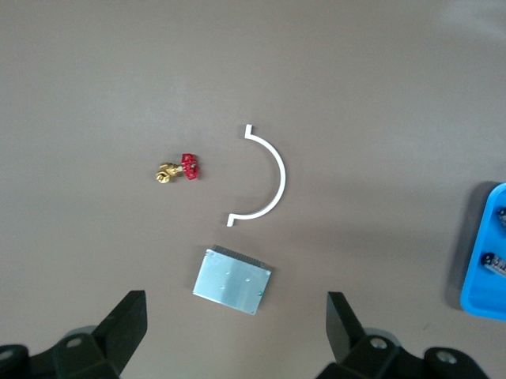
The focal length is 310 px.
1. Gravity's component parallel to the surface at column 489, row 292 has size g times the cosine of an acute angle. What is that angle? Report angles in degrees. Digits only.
87
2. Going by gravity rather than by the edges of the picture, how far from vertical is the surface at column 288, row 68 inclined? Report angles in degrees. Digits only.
90
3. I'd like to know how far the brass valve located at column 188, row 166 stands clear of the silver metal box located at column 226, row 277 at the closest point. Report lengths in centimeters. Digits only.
13.8
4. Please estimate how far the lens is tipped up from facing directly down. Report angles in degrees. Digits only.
8
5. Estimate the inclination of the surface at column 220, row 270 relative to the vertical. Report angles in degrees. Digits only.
89
